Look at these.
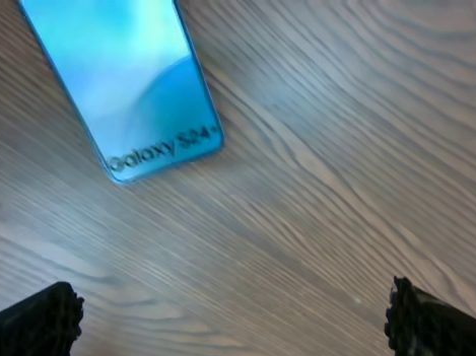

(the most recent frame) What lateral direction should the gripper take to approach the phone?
Left

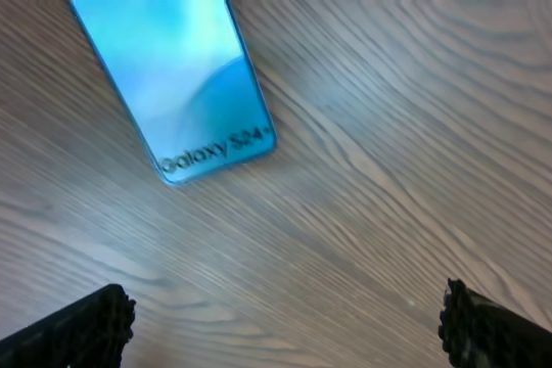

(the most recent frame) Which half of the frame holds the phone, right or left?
Left

